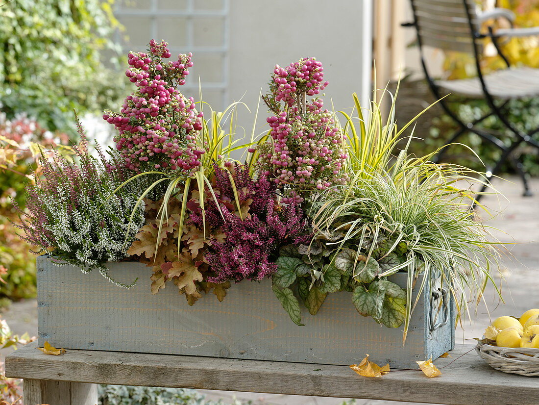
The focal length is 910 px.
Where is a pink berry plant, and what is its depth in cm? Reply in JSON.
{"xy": [301, 133], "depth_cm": 175.7}
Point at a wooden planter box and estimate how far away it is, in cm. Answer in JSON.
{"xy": [225, 320], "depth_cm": 177.9}
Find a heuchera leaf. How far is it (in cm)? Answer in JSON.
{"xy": [392, 303], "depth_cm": 166.1}
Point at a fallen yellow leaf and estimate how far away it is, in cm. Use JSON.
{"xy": [370, 368], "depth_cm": 168.9}
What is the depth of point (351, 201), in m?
1.786
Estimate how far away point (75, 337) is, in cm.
183.2
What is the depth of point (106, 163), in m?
1.848
